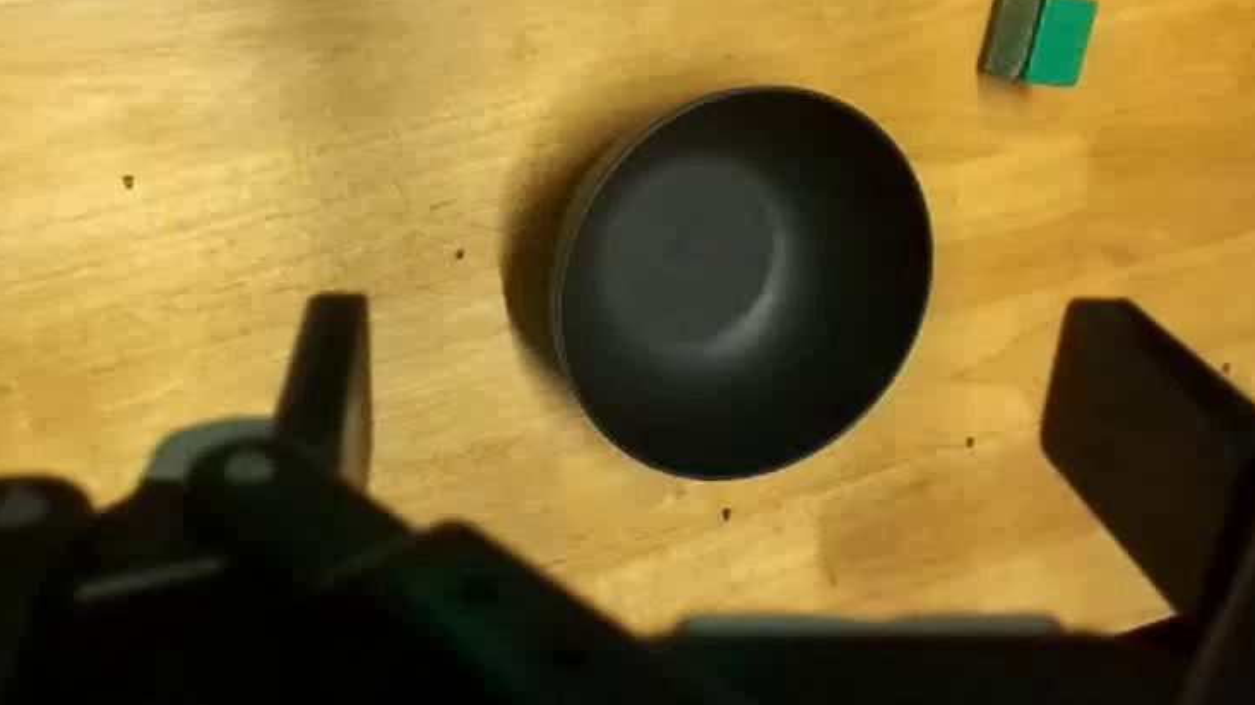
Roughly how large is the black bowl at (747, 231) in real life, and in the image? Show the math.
Actual size ~ 16.6 cm
Edge pixels: (565, 370), (920, 193)
Apparent size = sqrt((920 - 565)**2 + (370 - 193)**2) = 397 px
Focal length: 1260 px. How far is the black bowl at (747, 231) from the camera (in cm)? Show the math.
Distance = focal length * actual size / apparent size = 1260 * 16.6 / 397 = 52.7 cm
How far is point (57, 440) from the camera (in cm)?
51.6
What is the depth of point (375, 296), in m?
0.533
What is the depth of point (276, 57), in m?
0.503
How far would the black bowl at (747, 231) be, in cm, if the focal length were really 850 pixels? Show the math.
Distance = focal length * actual size / apparent size = 850 * 16.6 / 397 = 35.5 cm
